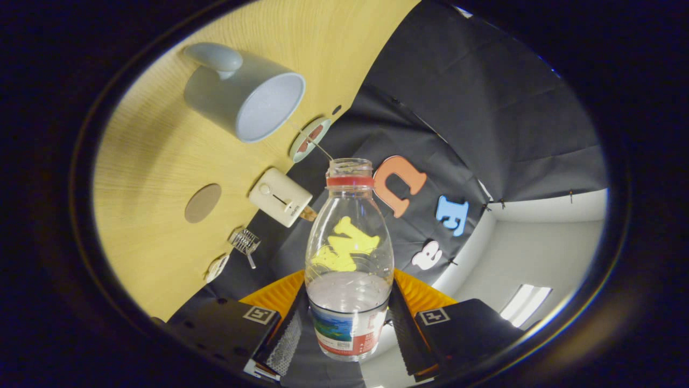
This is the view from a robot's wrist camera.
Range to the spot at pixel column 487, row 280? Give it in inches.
It's roughly 47.8 inches from the lens.
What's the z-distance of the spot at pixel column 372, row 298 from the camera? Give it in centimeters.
Close to 9.2 centimeters.
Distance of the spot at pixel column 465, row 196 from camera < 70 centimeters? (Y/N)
N
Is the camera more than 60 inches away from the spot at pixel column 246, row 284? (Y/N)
N
